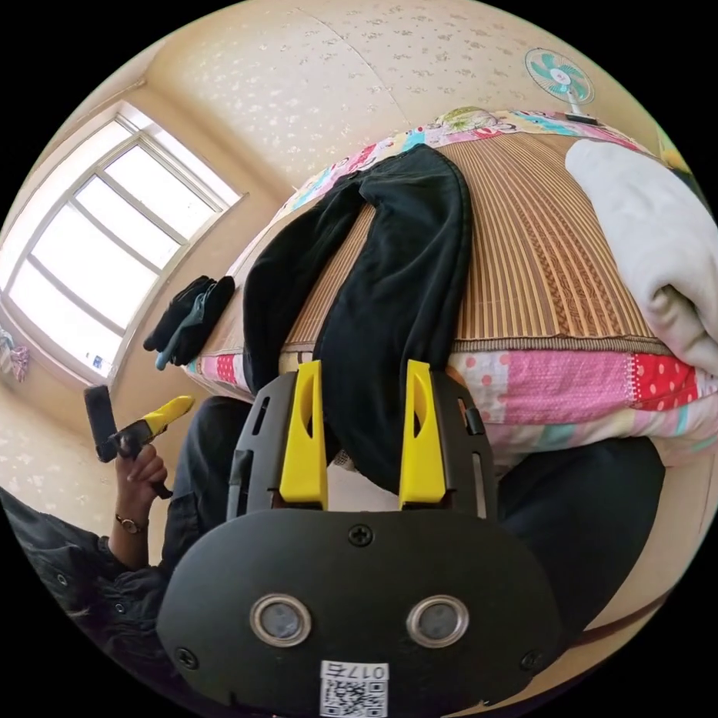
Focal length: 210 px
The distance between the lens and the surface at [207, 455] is 34.0 centimetres.
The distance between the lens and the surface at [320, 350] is 25.1 centimetres.
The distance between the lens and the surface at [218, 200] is 139.6 centimetres.
